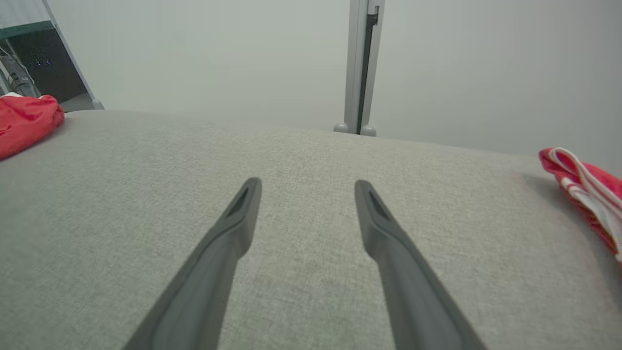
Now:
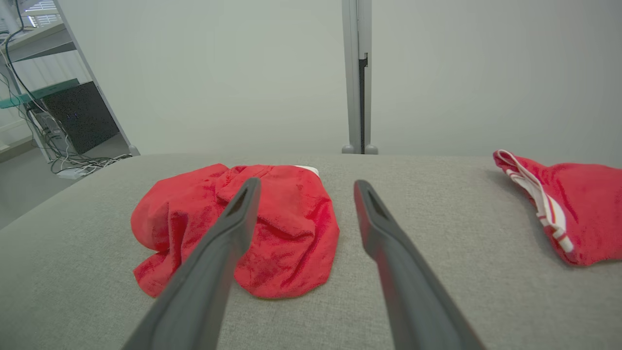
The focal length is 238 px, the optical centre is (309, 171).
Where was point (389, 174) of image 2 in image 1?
[391, 165]
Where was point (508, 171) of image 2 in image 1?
[565, 180]
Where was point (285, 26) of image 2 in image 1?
out of view
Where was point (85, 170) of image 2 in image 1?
hidden
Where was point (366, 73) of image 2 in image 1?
[374, 33]
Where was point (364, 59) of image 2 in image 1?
[374, 15]
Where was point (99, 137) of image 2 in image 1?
[72, 89]
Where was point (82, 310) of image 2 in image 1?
out of view
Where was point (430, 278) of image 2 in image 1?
on the gripper
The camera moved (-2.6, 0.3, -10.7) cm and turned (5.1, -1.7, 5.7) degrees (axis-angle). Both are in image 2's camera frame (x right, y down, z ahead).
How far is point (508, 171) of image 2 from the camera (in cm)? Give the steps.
Match in image 1: (565, 180)
Lens distortion: too large to triangulate
Depth by eye ≈ 29.6 cm
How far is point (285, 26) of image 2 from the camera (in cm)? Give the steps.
Match in image 1: out of view, so can't triangulate
Depth by eye ≈ 60.5 cm
